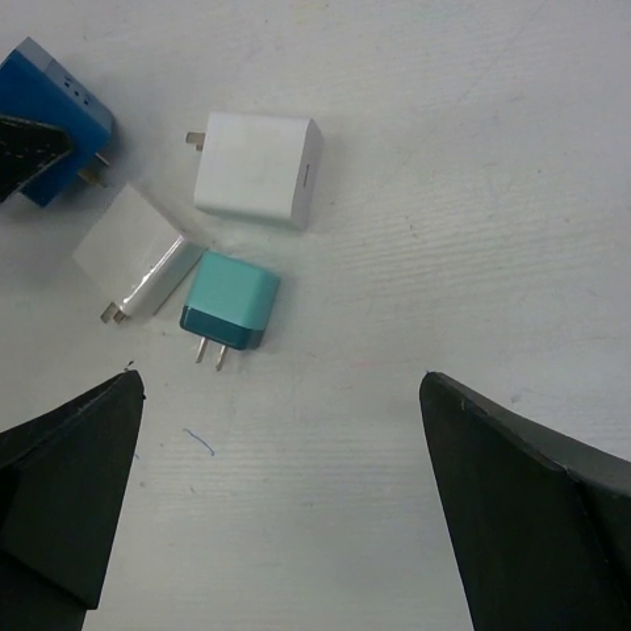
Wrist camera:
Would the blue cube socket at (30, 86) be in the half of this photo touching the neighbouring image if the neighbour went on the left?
Yes
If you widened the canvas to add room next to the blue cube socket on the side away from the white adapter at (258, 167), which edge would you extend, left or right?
Left
